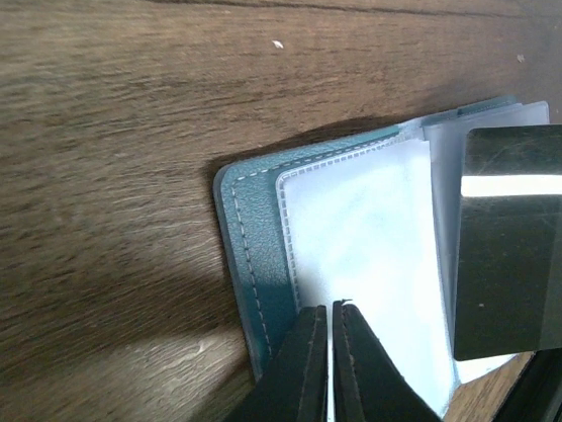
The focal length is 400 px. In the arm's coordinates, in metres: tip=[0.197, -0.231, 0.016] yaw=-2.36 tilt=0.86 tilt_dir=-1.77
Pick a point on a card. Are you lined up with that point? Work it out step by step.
Card: pixel (526, 243)
Where the gripper would land if lowered straight down: (320, 325)
Error right in the image ≈ 0.075 m
Error up in the image ≈ 0.014 m
Image right, in the arm's axes = (cos(yaw), sin(yaw)) = (cos(-2.36), sin(-2.36)) = (-0.710, -0.704)
Image up, in the arm's axes = (-sin(yaw), cos(yaw)) = (0.704, -0.710)
Move = error right × image right + error up × image up = 0.075 × (-0.710, -0.704) + 0.014 × (0.704, -0.710) = (-0.043, -0.063) m
Goal = tip + move = (0.197, -0.231) + (-0.043, -0.063) = (0.154, -0.294) m
Distance to move = √((-0.043)² + (-0.063)²) = 0.076 m
Lined up (within 0.02 m)? 0.076 ≥ 0.02, so no
